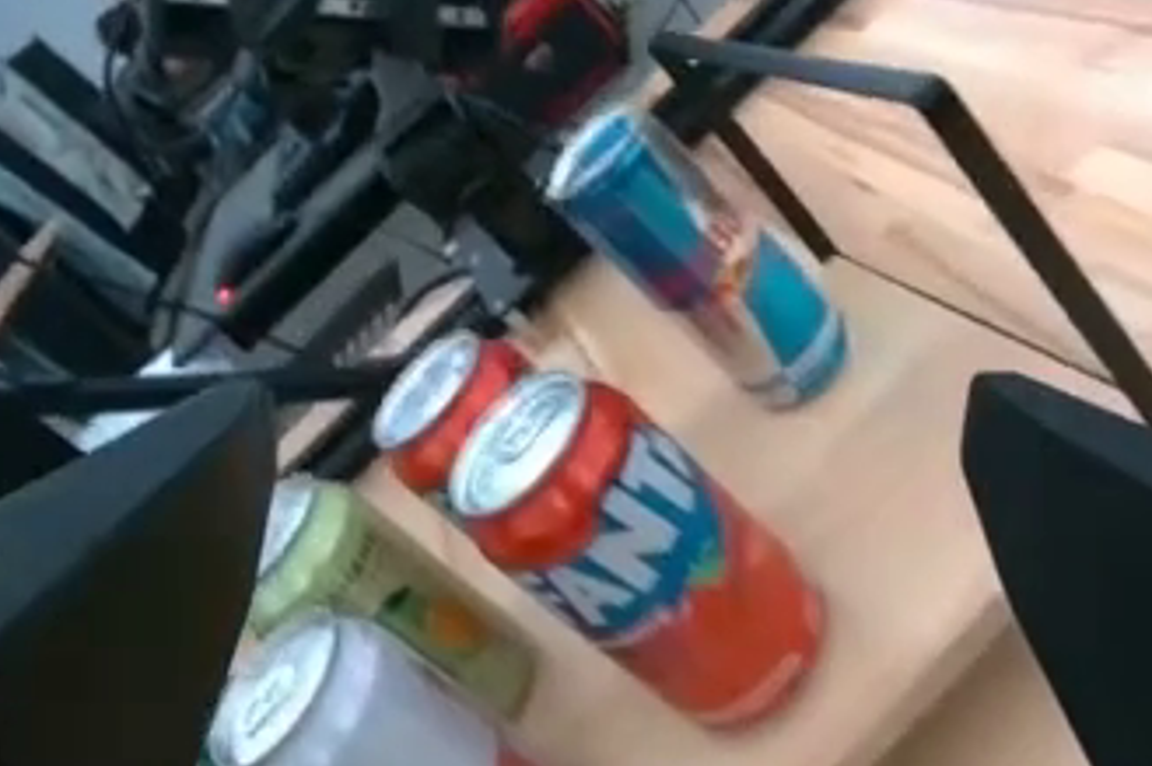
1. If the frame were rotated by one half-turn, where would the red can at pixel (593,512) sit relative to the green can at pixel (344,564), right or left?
left
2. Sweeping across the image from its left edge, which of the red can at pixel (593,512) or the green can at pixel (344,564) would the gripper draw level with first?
the green can
